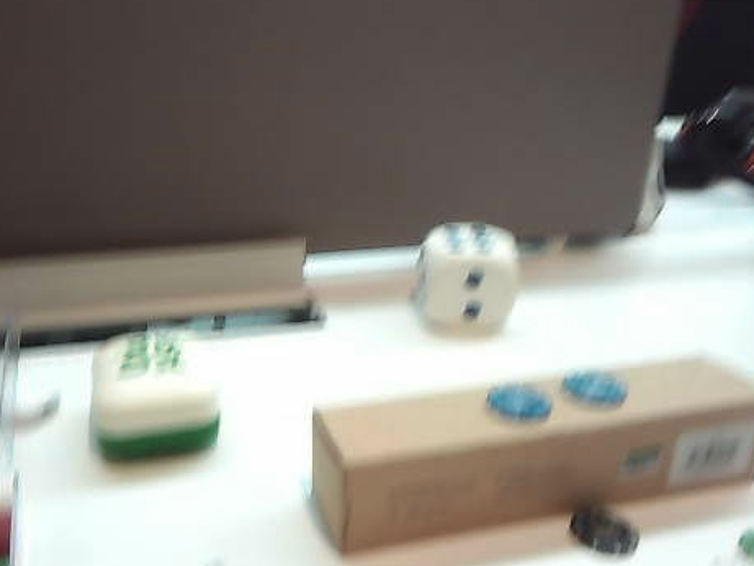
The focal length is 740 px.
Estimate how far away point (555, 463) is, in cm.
44.7
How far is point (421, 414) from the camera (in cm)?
45.3
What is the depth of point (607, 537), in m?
0.446
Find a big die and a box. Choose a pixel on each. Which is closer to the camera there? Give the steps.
Big die: pixel (466, 287), depth ≈ 68.3 cm
Box: pixel (434, 463), depth ≈ 42.3 cm
Depths: 42.3 < 68.3
Closer: box
